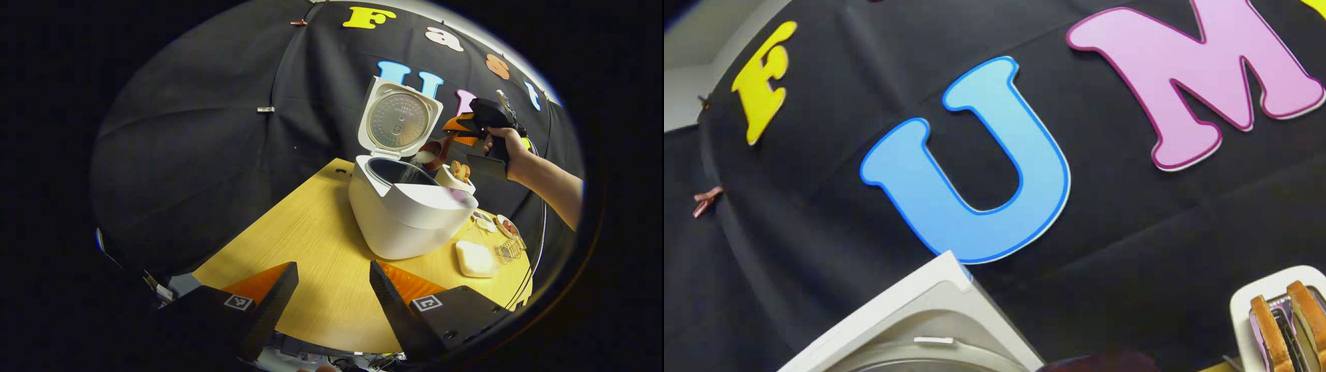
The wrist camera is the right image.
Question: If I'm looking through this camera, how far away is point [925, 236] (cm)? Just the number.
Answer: 50.7

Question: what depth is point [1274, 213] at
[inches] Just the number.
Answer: 13.8

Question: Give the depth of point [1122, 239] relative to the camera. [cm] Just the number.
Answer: 42.9

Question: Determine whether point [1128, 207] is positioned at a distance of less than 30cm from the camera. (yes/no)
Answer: No

